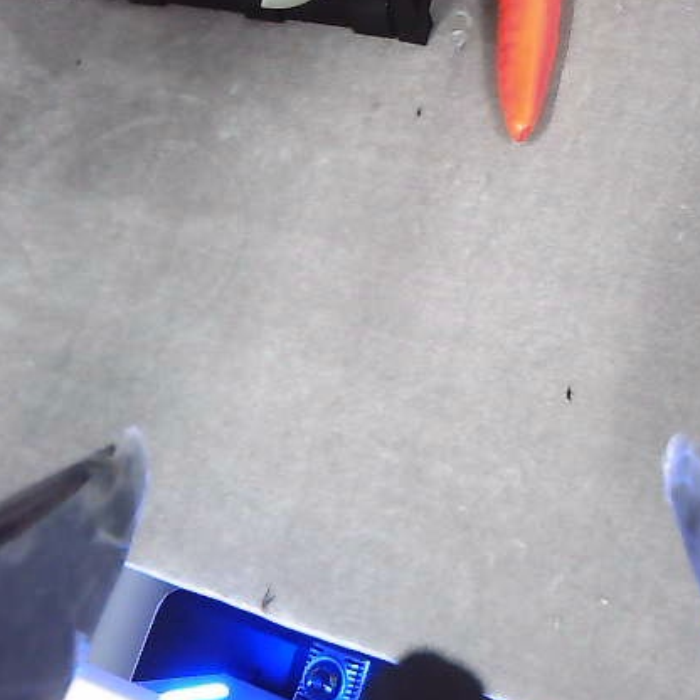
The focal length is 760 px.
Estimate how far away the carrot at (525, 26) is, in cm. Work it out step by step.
Actual size ≈ 3.1 cm
Endpoints: (497, 26), (561, 26)
Size in the image = 561 - 497 = 64 px
Distance = focal length * actual size / size in the image = 760 * 3.1 / 64 = 36.8 cm
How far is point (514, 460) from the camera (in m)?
0.33
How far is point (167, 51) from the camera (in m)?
0.44
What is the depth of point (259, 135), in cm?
40.7
